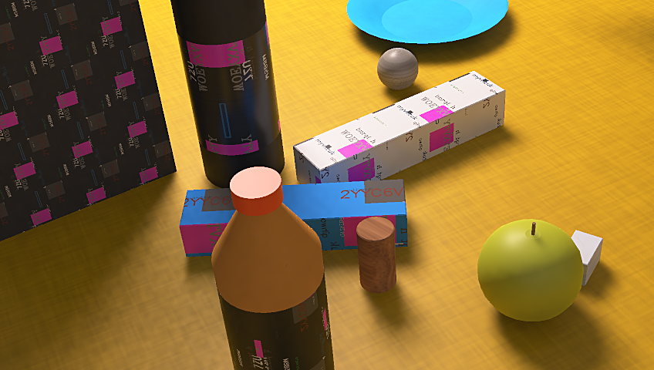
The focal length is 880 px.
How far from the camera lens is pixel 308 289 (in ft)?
1.75

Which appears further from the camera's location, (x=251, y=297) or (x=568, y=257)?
(x=568, y=257)

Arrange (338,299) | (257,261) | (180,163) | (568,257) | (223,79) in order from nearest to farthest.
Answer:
(257,261) < (568,257) < (338,299) < (223,79) < (180,163)

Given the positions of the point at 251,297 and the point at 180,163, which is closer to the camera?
the point at 251,297

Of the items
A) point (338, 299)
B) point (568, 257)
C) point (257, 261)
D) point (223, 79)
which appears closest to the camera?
point (257, 261)

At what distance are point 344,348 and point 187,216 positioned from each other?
0.579ft

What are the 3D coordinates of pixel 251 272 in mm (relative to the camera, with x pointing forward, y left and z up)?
(519, 45, -51)

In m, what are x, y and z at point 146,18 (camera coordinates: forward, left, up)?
(1.093, 0.223, 0.207)

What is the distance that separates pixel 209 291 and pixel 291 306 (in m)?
0.19

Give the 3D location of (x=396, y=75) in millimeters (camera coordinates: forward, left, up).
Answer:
(891, -70, 111)

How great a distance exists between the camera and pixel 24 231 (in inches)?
30.67

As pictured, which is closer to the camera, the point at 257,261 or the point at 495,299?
the point at 257,261

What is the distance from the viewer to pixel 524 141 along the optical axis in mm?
830

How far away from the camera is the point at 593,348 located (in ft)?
2.06

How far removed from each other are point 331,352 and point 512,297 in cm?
13.3

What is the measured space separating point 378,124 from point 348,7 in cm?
27.3

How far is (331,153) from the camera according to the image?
77.0cm

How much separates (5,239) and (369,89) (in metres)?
0.39

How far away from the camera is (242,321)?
541mm

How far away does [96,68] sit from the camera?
2.415 ft

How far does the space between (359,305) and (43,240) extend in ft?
0.95

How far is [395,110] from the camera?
0.82 m

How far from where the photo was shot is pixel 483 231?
2.411ft
